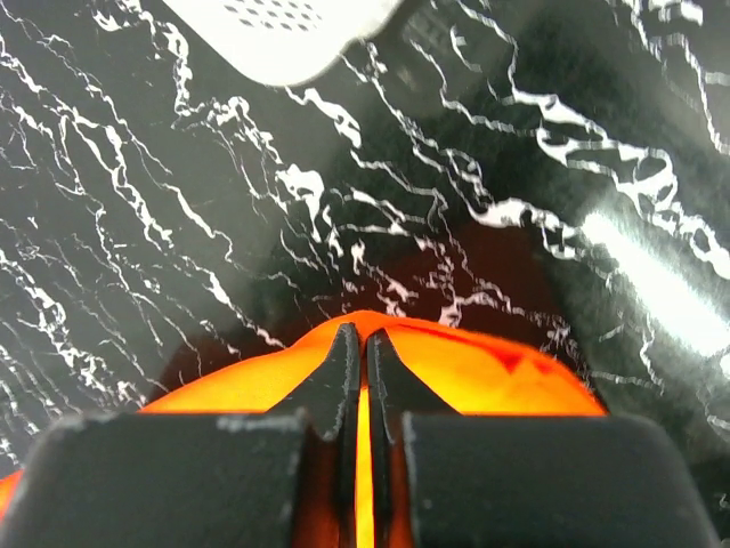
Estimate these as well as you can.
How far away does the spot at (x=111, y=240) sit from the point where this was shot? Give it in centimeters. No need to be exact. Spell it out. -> forty-two centimetres
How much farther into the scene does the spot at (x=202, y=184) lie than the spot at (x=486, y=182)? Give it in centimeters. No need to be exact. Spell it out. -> nine centimetres
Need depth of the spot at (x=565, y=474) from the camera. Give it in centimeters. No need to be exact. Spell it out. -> three centimetres
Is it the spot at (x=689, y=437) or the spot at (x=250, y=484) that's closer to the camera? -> the spot at (x=250, y=484)
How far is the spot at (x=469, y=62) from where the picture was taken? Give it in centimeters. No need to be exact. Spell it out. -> twenty-six centimetres
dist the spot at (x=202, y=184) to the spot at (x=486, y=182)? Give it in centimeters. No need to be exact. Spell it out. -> twenty-two centimetres
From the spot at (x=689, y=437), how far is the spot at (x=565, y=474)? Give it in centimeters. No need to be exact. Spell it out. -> thirty centimetres
